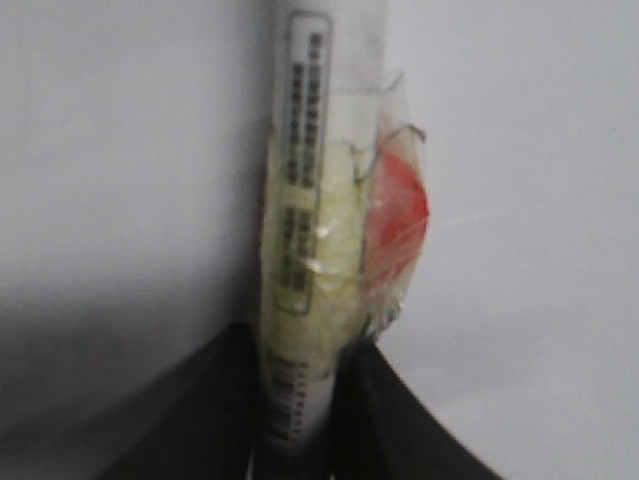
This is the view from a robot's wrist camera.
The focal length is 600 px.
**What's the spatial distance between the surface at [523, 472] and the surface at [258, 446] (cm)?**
around 8 cm

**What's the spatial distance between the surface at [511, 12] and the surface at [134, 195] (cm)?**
around 7 cm

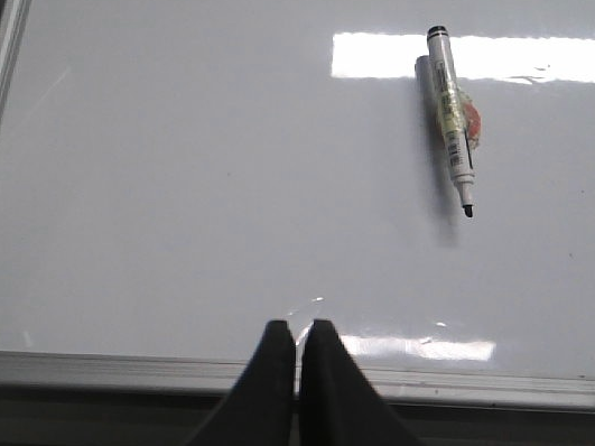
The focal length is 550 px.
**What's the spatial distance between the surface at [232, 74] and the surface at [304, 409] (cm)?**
around 32 cm

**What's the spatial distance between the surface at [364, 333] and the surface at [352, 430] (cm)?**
around 27 cm

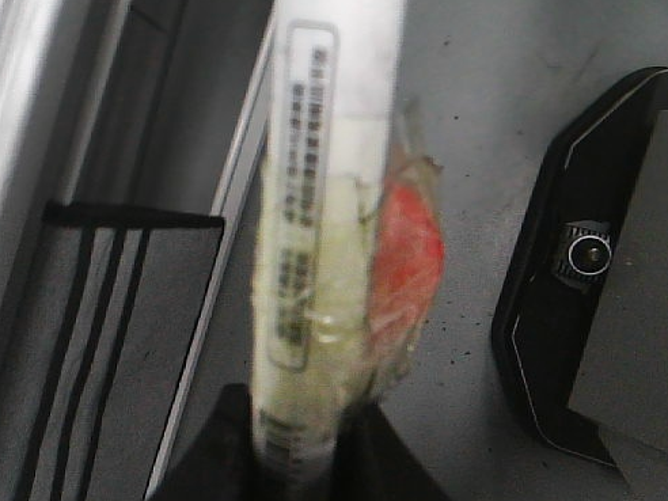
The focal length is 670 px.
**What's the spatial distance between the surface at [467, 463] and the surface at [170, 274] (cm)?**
around 67 cm

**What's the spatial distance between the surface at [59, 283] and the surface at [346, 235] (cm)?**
around 33 cm

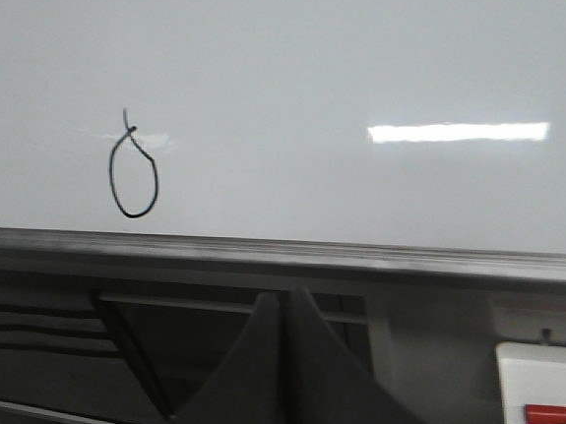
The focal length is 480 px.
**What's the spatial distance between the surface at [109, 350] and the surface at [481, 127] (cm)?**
around 49 cm

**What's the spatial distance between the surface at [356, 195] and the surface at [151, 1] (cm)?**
around 22 cm

